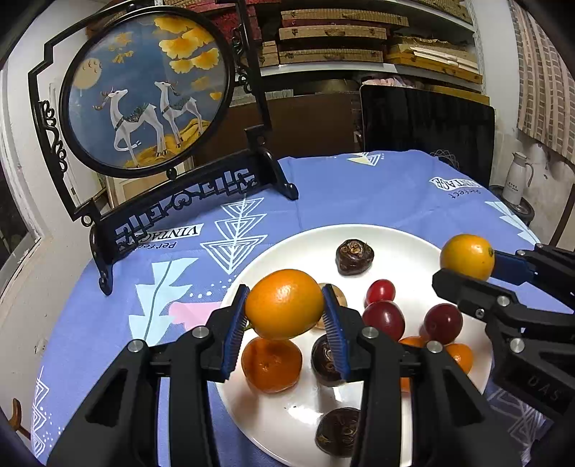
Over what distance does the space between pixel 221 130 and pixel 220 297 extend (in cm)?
98.1

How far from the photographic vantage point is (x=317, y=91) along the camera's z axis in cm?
94.2

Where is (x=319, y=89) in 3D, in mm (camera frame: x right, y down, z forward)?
(178, -746, 937)

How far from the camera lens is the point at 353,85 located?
3.044 ft

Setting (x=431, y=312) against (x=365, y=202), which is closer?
(x=431, y=312)

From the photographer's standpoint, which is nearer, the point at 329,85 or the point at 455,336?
the point at 455,336

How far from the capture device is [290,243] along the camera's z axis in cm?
24.9

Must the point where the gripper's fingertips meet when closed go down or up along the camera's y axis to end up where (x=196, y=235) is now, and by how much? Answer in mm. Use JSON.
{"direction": "up", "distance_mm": 35}

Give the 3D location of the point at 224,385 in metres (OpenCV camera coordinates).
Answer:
(-0.044, 0.111, 0.133)

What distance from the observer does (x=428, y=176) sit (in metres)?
0.39

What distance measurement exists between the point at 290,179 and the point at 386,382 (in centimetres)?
44.8

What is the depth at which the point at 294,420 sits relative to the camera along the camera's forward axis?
0.12 meters

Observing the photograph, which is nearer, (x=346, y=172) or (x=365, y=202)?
(x=365, y=202)

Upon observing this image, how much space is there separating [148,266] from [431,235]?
43.3 cm

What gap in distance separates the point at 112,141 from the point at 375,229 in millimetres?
404

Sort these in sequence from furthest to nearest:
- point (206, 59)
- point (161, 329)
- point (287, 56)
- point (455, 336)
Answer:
point (287, 56)
point (206, 59)
point (161, 329)
point (455, 336)

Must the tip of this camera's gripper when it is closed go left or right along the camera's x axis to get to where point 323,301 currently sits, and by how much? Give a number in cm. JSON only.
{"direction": "right", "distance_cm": 2.0}

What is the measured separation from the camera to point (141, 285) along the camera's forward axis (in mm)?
271

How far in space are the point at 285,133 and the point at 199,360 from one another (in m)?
1.08

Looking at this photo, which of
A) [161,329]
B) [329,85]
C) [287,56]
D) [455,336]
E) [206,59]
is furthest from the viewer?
[329,85]

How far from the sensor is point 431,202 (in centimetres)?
32.0

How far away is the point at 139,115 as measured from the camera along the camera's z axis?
25.1 cm

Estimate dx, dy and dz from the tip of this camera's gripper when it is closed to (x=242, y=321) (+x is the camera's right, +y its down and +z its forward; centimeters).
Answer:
(-1.9, 0.5, -3.5)

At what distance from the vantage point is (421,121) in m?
0.84

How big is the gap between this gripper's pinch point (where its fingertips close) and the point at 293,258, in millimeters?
118

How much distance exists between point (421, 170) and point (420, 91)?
0.73 metres

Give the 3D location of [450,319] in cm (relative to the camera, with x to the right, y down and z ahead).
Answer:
(13.8, 7.0, 13.6)
